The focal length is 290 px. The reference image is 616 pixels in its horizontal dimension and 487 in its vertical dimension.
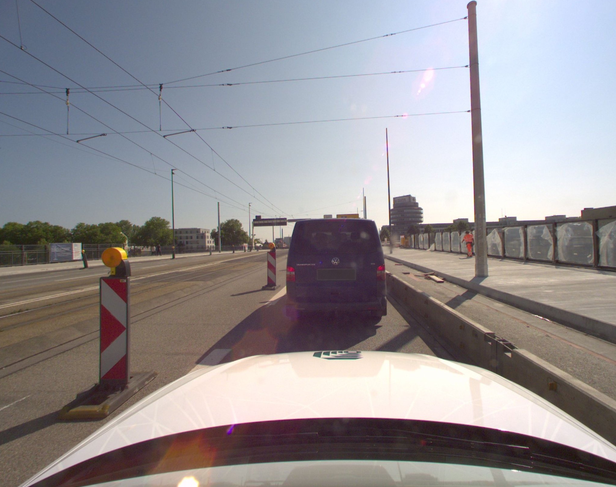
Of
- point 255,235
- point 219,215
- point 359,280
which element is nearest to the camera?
point 359,280

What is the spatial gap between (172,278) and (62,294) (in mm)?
3524

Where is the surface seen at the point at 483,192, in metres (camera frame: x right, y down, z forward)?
(6.17, -1.78, 9.81)

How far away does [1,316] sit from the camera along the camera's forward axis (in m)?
6.36

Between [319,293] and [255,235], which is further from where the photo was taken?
[255,235]

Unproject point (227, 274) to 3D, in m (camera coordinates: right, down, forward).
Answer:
(-3.34, 1.26, 12.73)

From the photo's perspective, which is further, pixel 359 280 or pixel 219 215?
pixel 219 215

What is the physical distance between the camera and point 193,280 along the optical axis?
425 inches

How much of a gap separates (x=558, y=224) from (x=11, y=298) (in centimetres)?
1917

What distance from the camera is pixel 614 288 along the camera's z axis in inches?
255

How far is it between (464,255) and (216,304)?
1735cm

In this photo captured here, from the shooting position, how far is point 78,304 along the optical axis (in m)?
7.14

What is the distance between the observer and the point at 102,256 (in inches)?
1450

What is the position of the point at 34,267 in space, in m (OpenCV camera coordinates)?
(-22.94, 1.97, 26.97)

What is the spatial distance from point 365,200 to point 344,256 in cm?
5171

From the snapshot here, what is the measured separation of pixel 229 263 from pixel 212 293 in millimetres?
10550

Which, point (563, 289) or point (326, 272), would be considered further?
point (563, 289)

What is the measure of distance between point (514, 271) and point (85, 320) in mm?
12730

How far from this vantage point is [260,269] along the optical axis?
54.0ft

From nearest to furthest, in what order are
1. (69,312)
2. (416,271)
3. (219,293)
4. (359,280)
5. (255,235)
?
(359,280) < (69,312) < (219,293) < (416,271) < (255,235)

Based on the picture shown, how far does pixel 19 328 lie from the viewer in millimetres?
5272

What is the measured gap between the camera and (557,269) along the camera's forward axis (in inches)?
404

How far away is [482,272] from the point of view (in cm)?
983
